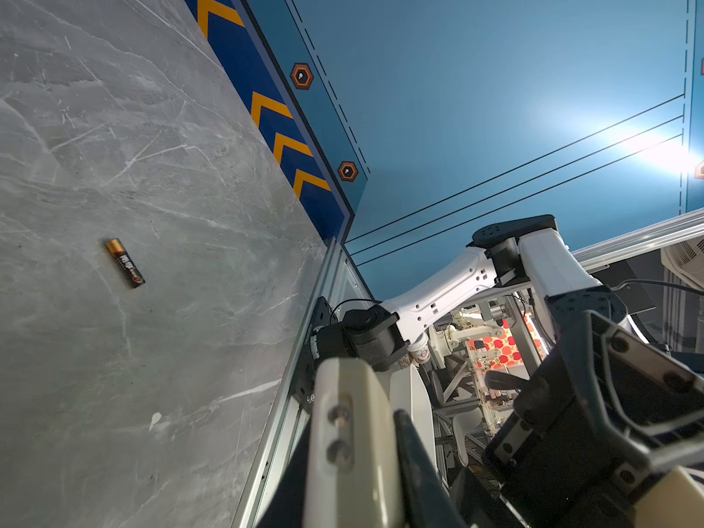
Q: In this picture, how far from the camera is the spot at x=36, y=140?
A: 24.1 cm
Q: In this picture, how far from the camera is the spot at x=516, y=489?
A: 18.7 cm
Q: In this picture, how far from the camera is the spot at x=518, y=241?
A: 46.5 cm
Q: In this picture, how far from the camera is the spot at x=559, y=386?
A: 16.2 cm
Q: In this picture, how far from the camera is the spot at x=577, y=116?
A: 56.4 cm
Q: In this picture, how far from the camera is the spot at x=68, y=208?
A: 24.6 cm
